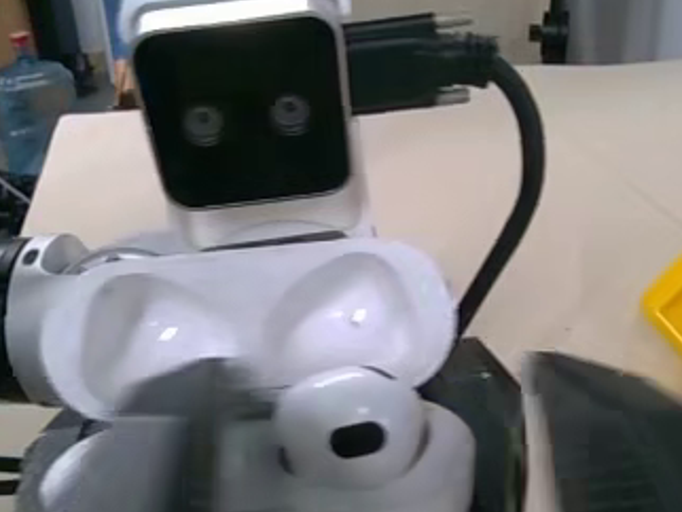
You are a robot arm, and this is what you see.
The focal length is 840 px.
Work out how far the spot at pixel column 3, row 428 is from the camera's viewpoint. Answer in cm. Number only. 35.2
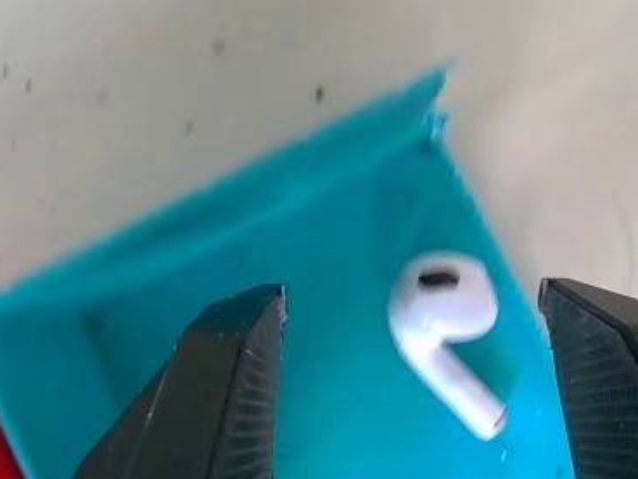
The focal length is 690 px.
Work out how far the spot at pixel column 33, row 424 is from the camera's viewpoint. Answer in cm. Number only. 10.9
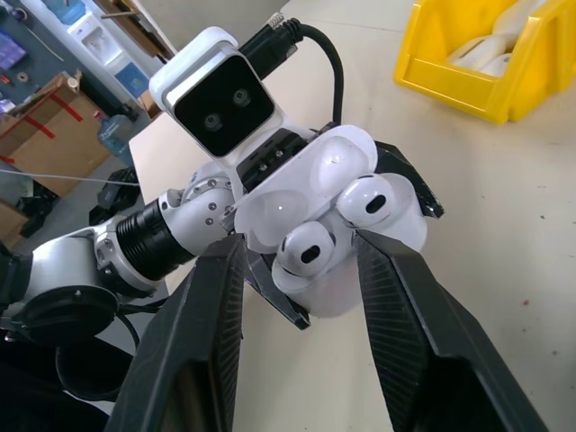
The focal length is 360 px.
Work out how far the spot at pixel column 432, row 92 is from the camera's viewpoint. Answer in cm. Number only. 30.7
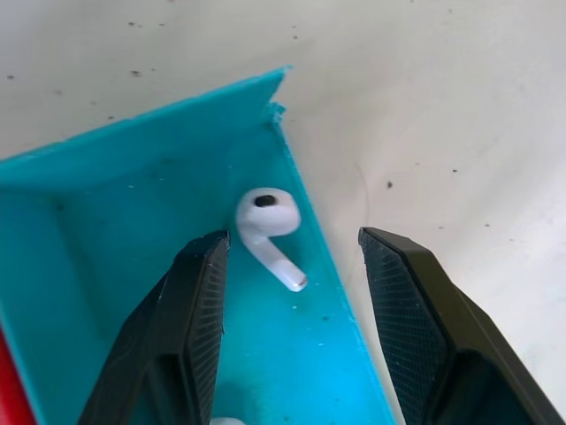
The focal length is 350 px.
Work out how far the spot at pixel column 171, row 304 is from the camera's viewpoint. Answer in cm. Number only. 6.7
